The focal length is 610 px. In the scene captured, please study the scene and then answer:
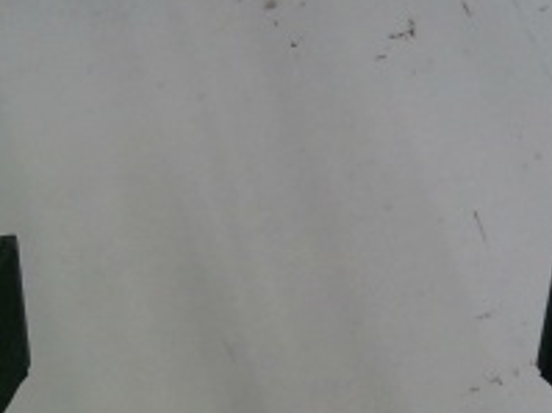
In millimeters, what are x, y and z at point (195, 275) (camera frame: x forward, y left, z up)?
(253, 35, -29)

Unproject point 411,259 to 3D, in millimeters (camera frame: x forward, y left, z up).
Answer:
(269, -59, -23)

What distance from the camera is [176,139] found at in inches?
10.45

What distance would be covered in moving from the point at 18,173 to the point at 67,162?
0.071ft

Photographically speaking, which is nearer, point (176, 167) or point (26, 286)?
point (26, 286)

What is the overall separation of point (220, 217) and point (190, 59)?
0.07 metres

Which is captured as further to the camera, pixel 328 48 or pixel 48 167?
pixel 328 48

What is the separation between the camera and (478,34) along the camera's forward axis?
0.985 feet

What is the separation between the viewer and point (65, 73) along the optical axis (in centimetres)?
26.5

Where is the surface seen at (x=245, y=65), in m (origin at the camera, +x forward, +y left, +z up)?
(0.278, 0.015, 0.065)

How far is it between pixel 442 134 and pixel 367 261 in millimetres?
71

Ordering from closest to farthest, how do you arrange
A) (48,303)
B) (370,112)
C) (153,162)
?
(48,303)
(153,162)
(370,112)

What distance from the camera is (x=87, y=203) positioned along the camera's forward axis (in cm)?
25.3

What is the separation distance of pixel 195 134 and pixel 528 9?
0.575ft

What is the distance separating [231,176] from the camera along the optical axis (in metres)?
0.27

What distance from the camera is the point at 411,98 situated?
0.942 ft

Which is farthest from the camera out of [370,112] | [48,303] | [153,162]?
[370,112]

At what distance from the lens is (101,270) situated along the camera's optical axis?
0.812 feet

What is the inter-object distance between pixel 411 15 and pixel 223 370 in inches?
7.40

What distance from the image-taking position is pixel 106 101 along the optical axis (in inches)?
10.42

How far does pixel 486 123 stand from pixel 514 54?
1.56 inches

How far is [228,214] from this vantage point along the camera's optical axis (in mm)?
261

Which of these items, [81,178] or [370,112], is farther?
[370,112]
